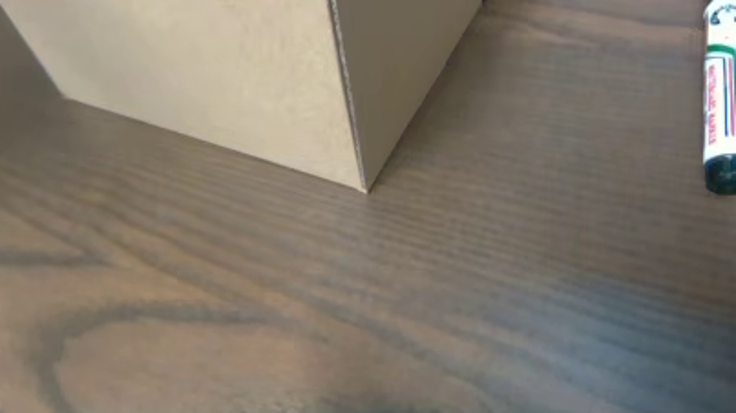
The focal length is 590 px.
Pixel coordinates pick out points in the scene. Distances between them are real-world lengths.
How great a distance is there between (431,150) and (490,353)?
95 millimetres

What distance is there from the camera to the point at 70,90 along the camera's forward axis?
0.995 feet

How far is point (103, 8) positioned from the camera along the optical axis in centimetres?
22.2

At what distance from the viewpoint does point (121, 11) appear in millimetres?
219

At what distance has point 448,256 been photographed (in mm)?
231

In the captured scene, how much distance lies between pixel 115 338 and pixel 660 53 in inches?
10.41

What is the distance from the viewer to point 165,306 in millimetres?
230

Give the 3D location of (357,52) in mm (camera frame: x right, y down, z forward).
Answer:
(-4, -52, 204)

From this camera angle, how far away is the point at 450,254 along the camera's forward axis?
0.231 meters

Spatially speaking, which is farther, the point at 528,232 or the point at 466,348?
the point at 528,232

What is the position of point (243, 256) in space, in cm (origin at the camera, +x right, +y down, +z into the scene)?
(-5.2, 2.1, 24.1)

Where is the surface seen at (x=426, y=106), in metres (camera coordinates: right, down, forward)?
(0.026, -0.045, 0.281)

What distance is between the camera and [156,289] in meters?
0.235

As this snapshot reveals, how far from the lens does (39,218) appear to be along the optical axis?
0.266m

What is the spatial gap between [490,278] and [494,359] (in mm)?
31

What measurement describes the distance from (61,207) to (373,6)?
0.573 feet

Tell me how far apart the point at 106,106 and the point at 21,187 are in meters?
0.060

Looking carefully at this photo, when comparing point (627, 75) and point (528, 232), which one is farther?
point (627, 75)

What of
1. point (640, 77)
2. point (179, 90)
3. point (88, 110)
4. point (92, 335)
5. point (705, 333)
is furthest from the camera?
point (88, 110)

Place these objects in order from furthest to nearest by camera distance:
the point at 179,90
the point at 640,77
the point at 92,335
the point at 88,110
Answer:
1. the point at 88,110
2. the point at 640,77
3. the point at 179,90
4. the point at 92,335

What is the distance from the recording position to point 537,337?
0.208m

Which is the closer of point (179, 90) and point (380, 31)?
point (380, 31)

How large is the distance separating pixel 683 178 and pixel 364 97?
0.126m
